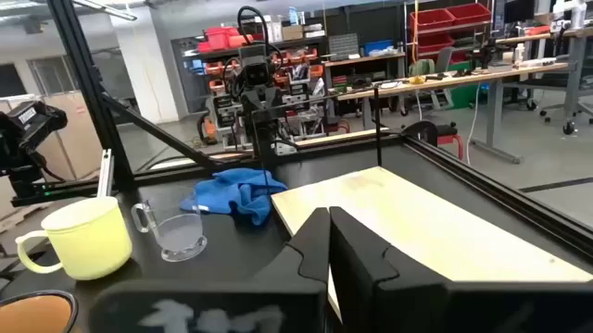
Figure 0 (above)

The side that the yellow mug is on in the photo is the left.
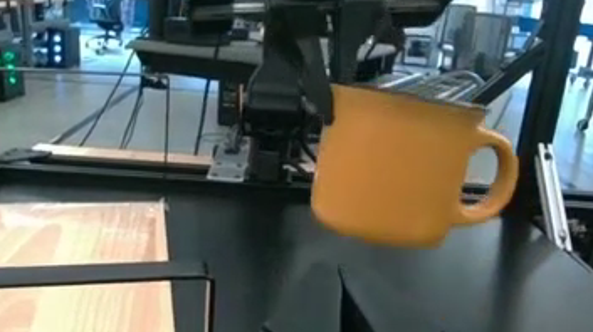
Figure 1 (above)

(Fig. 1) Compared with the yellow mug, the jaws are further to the left in the image.
